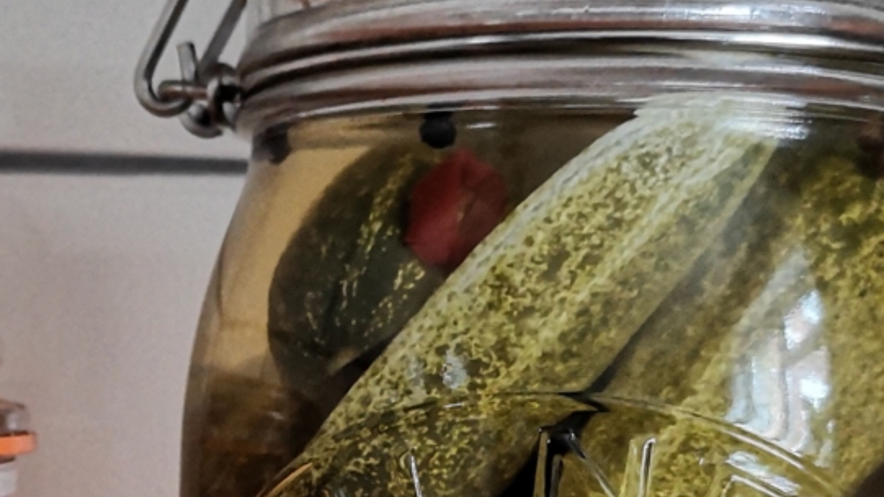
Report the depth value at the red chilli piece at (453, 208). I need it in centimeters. Its depth is about 29.8 cm.
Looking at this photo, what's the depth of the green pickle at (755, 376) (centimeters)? Approximately 28.8 cm.
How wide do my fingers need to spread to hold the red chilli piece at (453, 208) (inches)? It measures about 0.4 in.
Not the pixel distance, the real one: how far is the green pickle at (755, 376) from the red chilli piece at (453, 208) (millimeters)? roughly 43 mm
